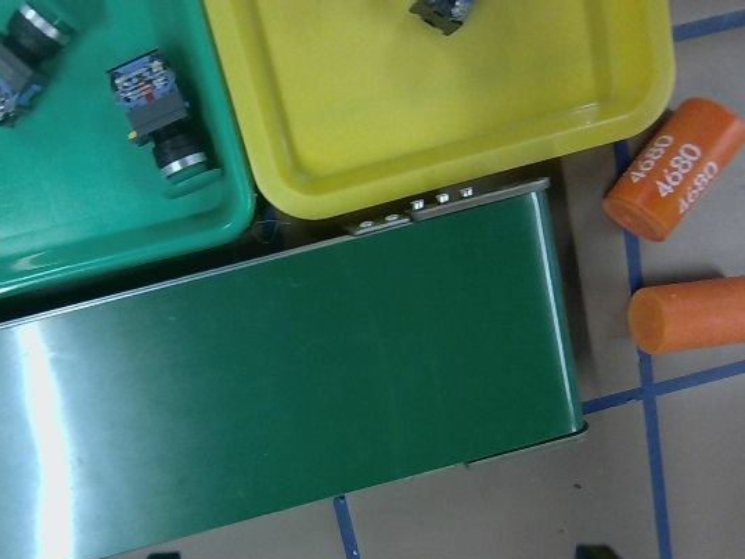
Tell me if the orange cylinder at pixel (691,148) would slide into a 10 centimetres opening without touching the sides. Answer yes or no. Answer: yes
